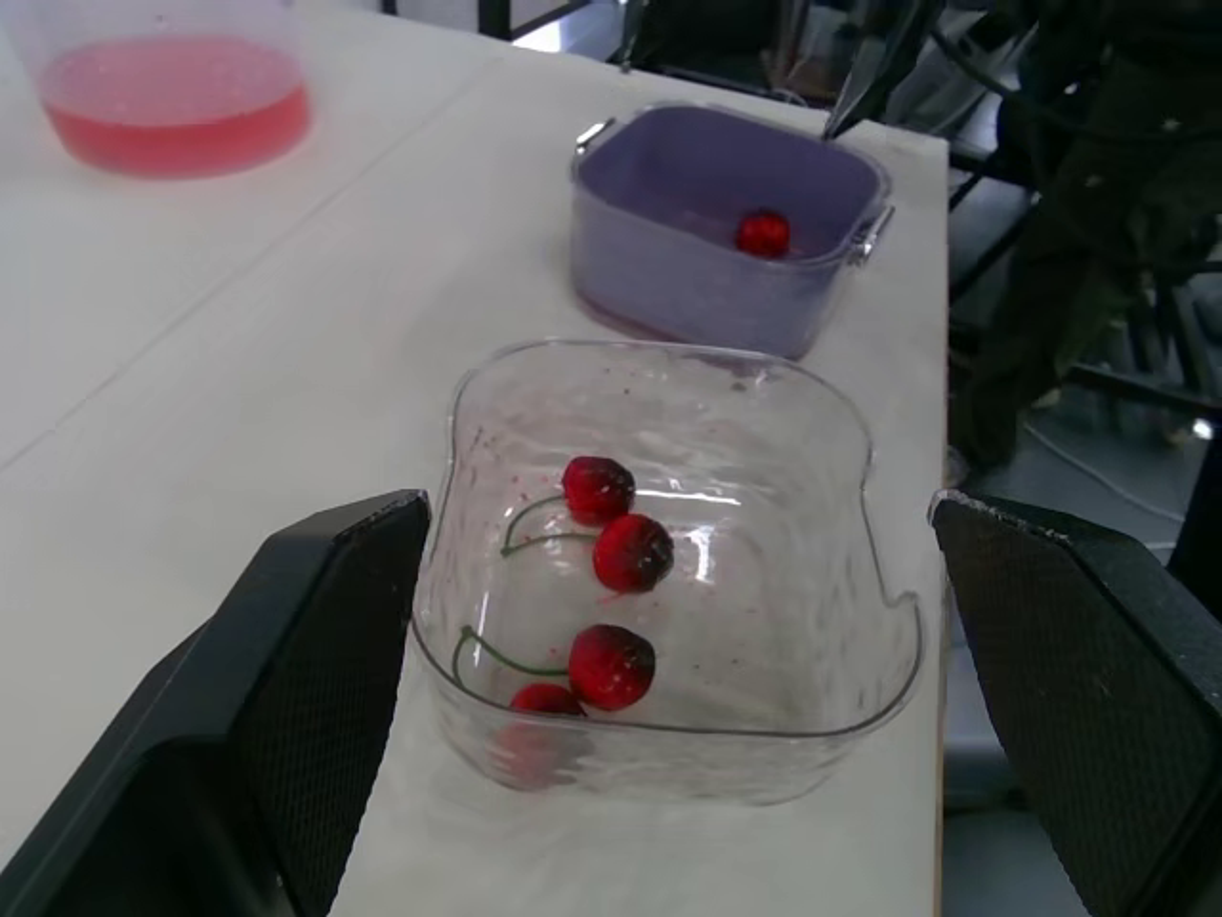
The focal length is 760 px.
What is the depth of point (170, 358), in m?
0.366
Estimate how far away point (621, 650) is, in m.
0.257
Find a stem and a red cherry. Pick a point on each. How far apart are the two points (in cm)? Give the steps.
Stem: pixel (468, 631), depth: about 27.8 cm
Red cherry: pixel (613, 663), depth: about 25.4 cm
Difference across the image: about 5.4 cm
Depth difference = 27.8 - 25.4 = 2.4 cm
Straight-line distance = sqrt(difference across the image^2 + depth difference^2) = sqrt(5.4^2 + 2.4^2) = 5.9 cm
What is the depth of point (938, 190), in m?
0.576
